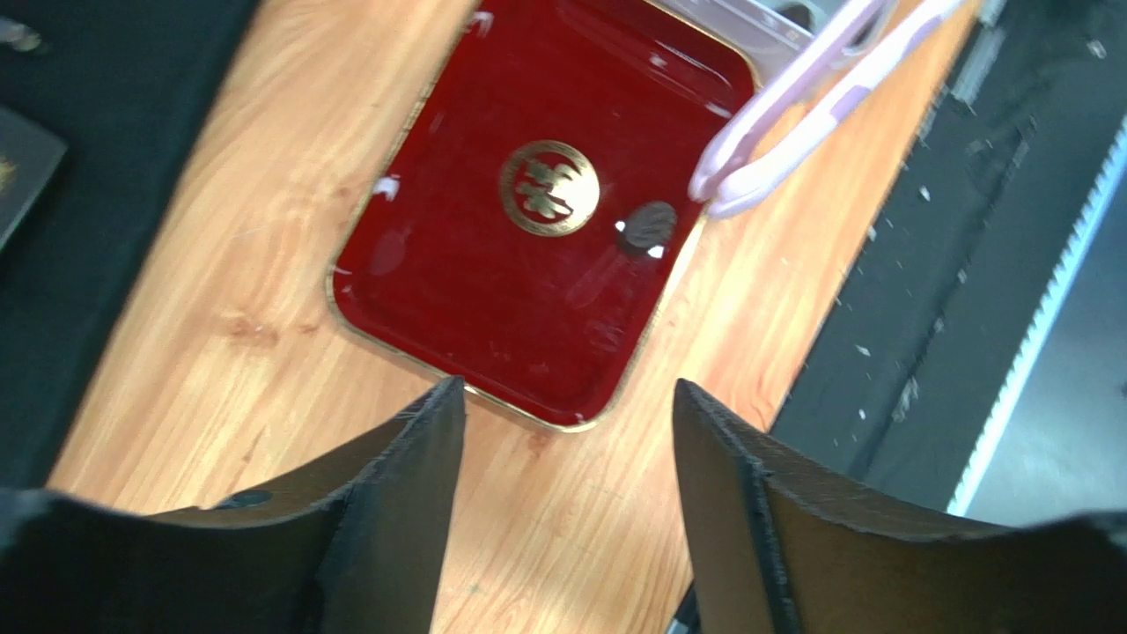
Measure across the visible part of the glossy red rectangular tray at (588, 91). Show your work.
True span ≈ 16.8 cm
Edges: (412, 121), (679, 255)
Apparent span = √((679 - 412)² + (255 - 121)²) = 299 px
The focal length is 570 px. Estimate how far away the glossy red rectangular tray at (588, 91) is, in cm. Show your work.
Depth = focal length × true span / apparent span = 570 × 16.8 / 299 = 32.0 cm
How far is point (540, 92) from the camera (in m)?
0.330
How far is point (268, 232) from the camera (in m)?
0.314
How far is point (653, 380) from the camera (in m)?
0.330
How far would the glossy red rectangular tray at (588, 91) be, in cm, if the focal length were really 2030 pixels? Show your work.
Depth = focal length × true span / apparent span = 2030 × 16.8 / 299 = 114.1 cm
